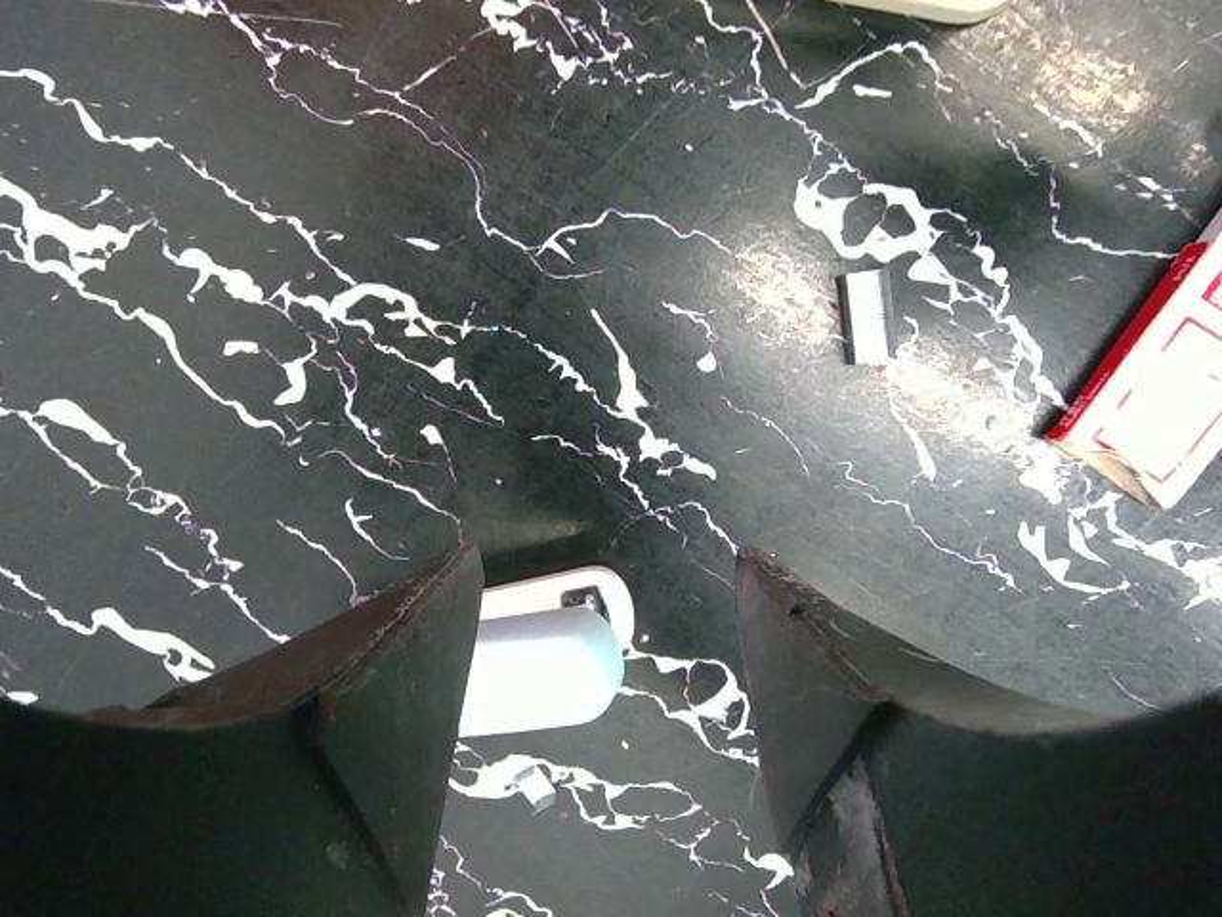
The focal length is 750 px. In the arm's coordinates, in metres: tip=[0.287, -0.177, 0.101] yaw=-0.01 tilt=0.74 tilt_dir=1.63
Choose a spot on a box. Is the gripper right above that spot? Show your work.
Box: at (1142, 421)
Where the gripper would land: (625, 488)
Offset right in the image ≈ 0.153 m
Offset up in the image ≈ 0.026 m
Image right, in the arm's axes = (cos(yaw), sin(yaw)) = (cos(-0.01), sin(-0.01)) = (1.000, -0.010)
Image up, in the arm's axes = (-sin(yaw), cos(yaw)) = (0.010, 1.000)
Move = offset right × image right + offset up × image up = 0.153 × (1.000, -0.010) + 0.026 × (0.010, 1.000) = (0.153, 0.024) m
New position = tip + move = (0.287, -0.177) + (0.153, 0.024) = (0.440, -0.153) m
Length of the move = √(0.153² + 0.024²) = 0.155 m
Lined up (within 0.02 m)? 0.155 ≥ 0.02, so no
